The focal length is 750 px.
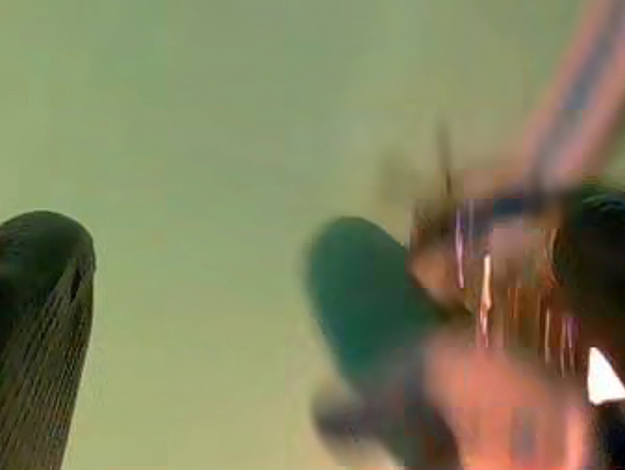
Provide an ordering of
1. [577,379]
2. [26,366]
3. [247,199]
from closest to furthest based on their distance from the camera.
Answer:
[26,366], [577,379], [247,199]

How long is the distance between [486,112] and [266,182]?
0.144ft

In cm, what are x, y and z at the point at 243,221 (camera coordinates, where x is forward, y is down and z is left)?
(14.6, -0.3, 1.3)

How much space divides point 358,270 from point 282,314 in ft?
0.054

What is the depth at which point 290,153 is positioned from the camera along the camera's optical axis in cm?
14.6

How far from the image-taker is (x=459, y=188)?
0.129 metres

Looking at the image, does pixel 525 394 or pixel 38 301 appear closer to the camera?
pixel 38 301

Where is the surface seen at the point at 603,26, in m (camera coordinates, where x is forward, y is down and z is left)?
(0.125, -0.035, -0.049)

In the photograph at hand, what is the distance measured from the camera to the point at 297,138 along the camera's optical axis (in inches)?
5.74

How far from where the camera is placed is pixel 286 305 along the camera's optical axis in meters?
0.138

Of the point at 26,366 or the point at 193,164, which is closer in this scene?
the point at 26,366

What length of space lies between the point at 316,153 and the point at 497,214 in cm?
3.7

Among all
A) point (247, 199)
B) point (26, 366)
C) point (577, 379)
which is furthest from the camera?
point (247, 199)

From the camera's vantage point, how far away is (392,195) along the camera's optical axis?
13.4cm

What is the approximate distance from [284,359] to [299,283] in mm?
14

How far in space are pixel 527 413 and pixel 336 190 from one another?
0.169ft

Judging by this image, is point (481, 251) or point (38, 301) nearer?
point (38, 301)

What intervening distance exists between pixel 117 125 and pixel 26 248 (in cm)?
8.5

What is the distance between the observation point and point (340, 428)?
0.130m

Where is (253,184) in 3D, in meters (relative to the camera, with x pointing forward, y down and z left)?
(0.147, -0.010, 0.012)

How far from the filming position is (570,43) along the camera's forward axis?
0.126 meters

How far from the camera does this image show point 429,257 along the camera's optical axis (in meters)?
0.129

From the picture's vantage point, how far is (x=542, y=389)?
4.43 inches
